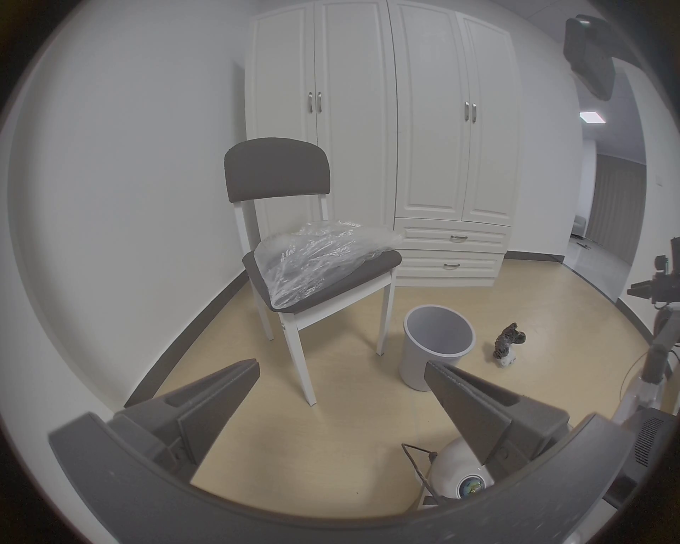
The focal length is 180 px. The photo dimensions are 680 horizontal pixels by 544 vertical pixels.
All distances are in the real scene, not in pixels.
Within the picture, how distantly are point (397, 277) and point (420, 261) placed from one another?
16.8cm

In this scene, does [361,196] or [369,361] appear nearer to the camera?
[369,361]

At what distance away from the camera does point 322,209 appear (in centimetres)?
72.8

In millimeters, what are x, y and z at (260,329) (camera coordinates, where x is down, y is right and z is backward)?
(282, -391, -846)

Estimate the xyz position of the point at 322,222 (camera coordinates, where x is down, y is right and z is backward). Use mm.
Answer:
(-146, -50, -520)

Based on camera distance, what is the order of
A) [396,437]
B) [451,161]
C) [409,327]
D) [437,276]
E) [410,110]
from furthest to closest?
[437,276], [451,161], [410,110], [409,327], [396,437]

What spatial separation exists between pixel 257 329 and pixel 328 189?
0.73m

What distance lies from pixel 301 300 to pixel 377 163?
82.0cm

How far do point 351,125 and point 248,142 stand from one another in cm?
53.5

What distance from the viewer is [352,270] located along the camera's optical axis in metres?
0.40

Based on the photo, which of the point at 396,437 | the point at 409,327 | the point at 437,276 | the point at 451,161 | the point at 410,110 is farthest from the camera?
the point at 437,276

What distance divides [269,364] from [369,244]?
0.62m

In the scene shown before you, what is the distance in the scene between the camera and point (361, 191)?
35.45 inches

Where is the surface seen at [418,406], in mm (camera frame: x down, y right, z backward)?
(442, 260, -496)

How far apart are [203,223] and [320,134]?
0.76m

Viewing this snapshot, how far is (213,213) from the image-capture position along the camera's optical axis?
886 millimetres

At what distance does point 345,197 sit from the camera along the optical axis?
923mm

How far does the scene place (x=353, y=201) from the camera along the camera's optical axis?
93.0cm

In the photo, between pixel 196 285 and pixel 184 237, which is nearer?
pixel 184 237

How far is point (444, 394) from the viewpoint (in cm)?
6.5

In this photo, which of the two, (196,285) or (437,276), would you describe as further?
(437,276)

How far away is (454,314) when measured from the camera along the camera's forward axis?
1.832 ft

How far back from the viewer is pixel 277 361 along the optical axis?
686mm
